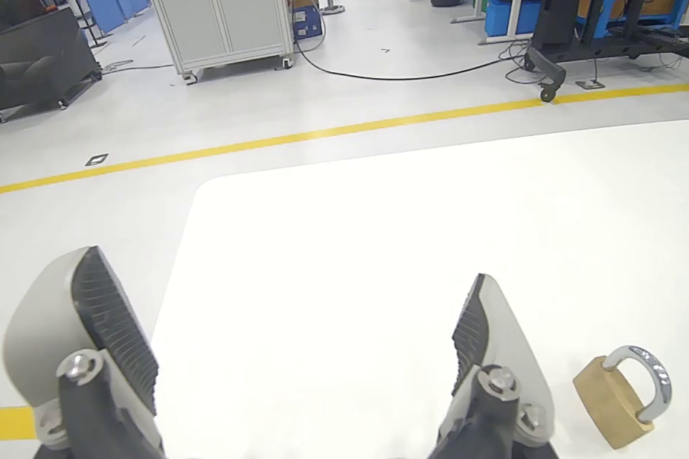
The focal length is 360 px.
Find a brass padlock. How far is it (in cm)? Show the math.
Pixel: (618, 401)
Endpoints: (605, 355), (651, 431)
Span in pixels = sqrt((651 - 605)^2 + (431 - 355)^2) = 89 px
True span: about 4.7 cm
Distance = focal length * true span / span in pixels = 360 * 4.7 / 89 = 19.0 cm
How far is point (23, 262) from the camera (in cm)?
158.2
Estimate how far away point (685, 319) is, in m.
0.243
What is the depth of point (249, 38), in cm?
263.4
